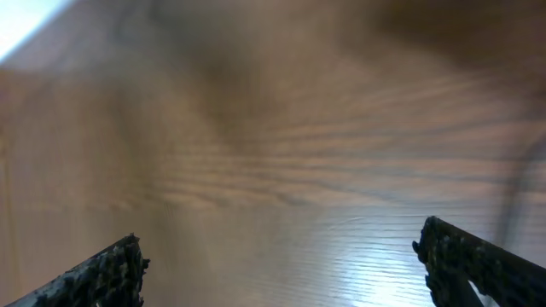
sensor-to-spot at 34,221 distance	58.6 centimeters
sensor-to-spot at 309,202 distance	25.1 centimeters
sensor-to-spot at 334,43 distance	23.2 centimeters
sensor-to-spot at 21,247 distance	63.3 centimeters
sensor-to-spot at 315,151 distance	24.6 centimeters
